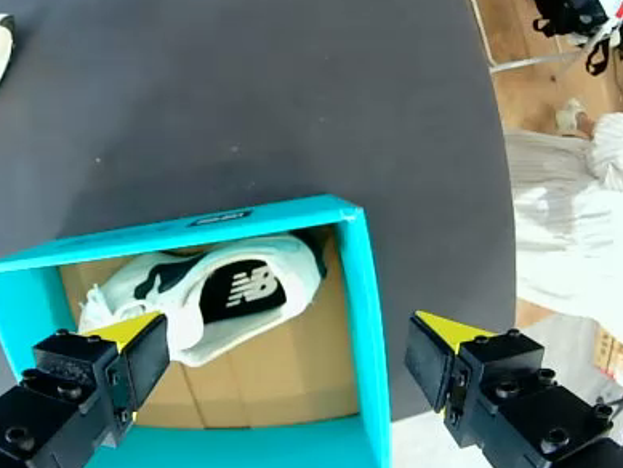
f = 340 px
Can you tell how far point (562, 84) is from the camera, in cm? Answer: Approximately 111.1 cm
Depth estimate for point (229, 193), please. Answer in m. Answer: Approximately 0.357 m
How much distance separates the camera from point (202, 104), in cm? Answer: Approximately 33.8 cm
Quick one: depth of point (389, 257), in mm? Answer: Approximately 382 mm
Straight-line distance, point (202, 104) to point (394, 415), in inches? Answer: Approximately 18.7 in
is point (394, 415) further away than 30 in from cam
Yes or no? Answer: No
